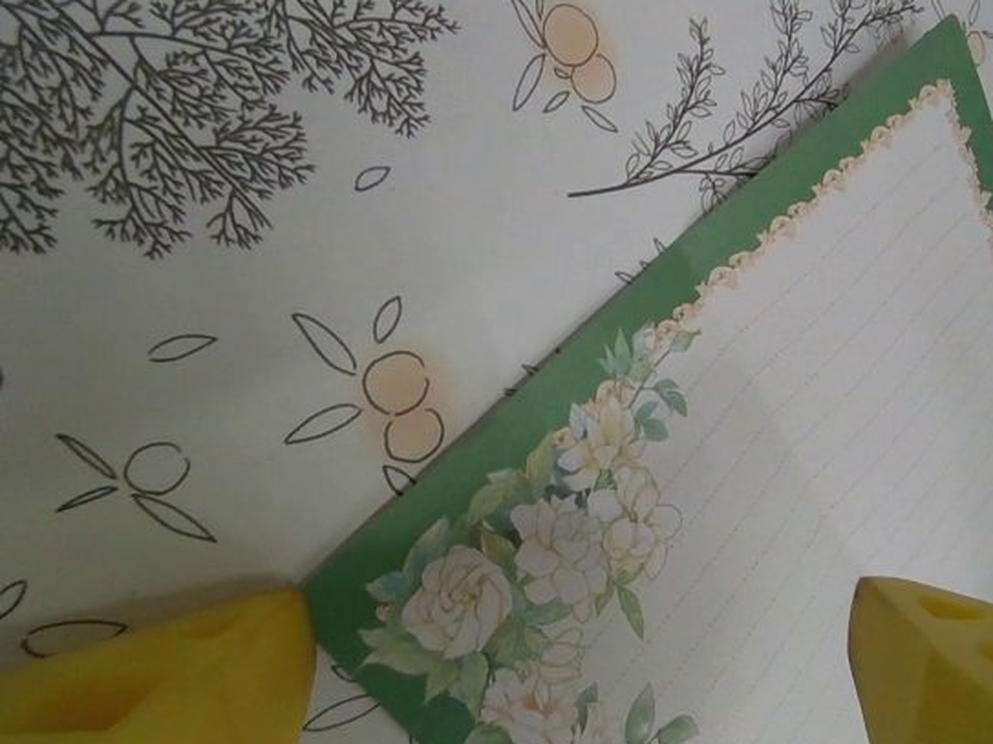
Question: What's the remaining forward stroke to the letter at (x=849, y=470)? Answer in a sentence.
Answer: The remaining forward travel before the fingers are even with the letter at (x=849, y=470) is 2.3 inches.

Question: how much do we shift the wrist sideways to center the fingers on the letter at (x=849, y=470)
Answer in a sentence.
Answer: The lateral move that lines the hand up with the letter at (x=849, y=470) is 2.3 inches to the right.

